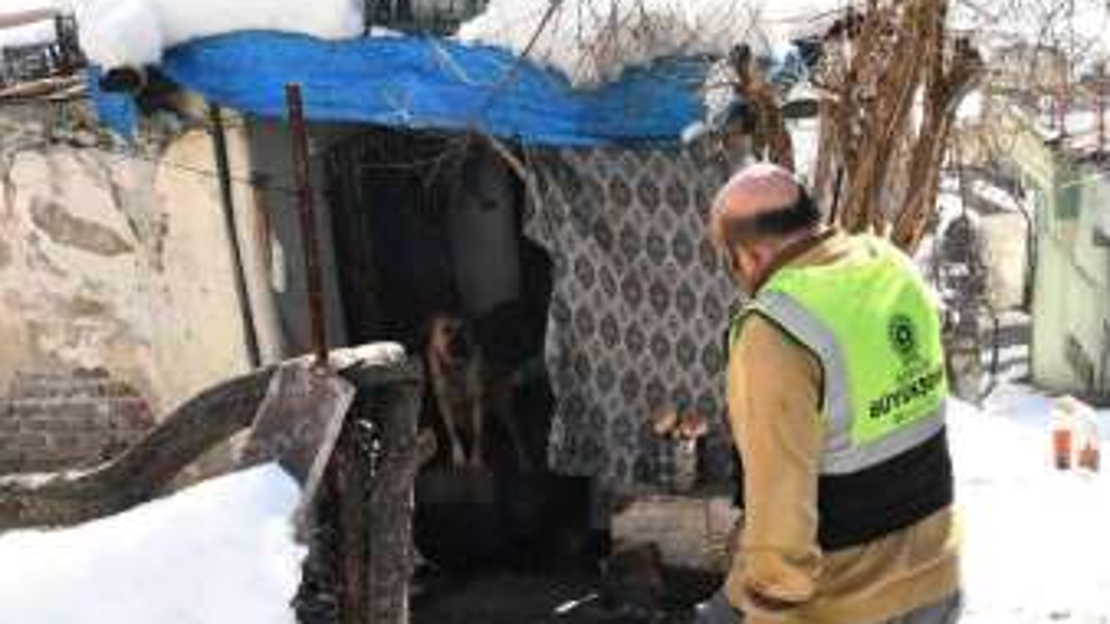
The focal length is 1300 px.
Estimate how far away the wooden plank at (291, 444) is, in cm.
205.9
